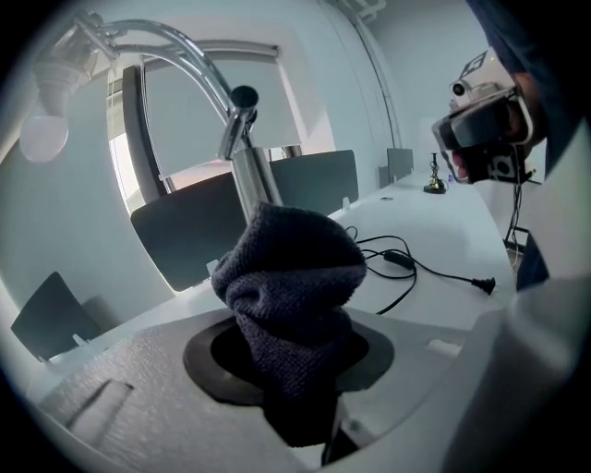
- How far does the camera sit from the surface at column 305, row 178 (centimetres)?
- 44.4 centimetres.
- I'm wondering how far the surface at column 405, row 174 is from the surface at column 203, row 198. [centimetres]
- 148.7 centimetres.
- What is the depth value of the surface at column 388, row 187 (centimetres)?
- 80.1 centimetres.
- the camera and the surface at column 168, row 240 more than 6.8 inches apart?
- Yes.
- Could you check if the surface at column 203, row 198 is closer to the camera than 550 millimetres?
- Yes.
